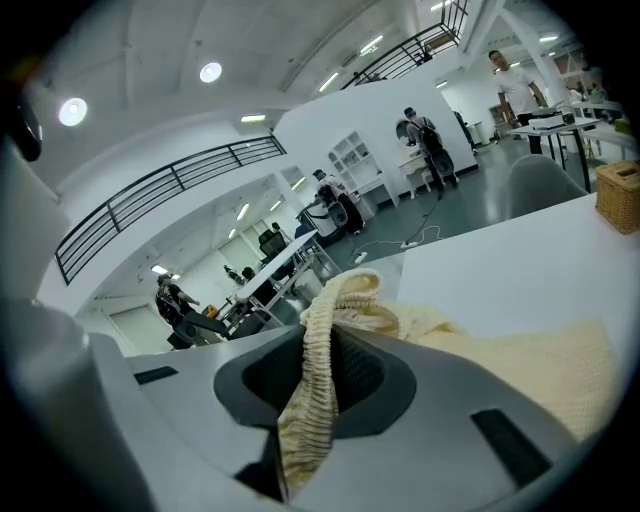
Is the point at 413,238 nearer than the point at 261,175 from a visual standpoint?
Yes

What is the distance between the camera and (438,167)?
194.2 centimetres

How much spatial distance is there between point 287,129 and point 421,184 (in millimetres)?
3777

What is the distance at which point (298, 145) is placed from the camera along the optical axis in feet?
12.095

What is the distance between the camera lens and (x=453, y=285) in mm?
258

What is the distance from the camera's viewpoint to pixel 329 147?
10.863ft

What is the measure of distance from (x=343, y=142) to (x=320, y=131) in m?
0.690

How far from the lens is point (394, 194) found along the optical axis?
10.047ft

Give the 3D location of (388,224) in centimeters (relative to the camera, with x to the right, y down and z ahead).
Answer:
(123.3, -50.4, 256.4)

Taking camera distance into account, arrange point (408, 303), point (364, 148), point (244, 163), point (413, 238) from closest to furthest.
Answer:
1. point (408, 303)
2. point (413, 238)
3. point (364, 148)
4. point (244, 163)

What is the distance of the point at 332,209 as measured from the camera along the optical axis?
2711mm

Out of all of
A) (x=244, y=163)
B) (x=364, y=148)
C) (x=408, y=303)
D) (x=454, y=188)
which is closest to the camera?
(x=408, y=303)

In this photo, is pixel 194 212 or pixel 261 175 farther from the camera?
pixel 261 175

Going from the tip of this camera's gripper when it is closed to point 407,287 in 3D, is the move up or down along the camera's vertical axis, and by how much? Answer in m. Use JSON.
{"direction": "down", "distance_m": 0.035}

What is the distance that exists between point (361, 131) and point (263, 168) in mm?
2556

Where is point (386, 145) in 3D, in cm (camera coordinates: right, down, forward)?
(143.8, -231.9, 271.7)

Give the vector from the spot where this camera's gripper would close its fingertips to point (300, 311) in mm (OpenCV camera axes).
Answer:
(-262, 760, 1878)

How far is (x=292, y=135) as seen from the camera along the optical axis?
356.5 cm

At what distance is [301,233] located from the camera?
10.327 feet

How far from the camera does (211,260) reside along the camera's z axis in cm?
556.6

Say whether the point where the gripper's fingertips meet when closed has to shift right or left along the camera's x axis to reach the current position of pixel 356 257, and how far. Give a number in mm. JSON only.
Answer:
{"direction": "right", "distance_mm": 567}

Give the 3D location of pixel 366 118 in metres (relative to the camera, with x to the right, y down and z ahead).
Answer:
(0.998, -2.884, 2.540)

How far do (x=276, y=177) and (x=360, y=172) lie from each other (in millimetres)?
2181

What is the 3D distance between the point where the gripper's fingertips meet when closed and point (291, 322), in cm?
203.6

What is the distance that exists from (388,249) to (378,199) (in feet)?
7.512

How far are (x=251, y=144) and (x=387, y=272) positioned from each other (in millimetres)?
5014

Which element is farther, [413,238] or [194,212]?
[194,212]
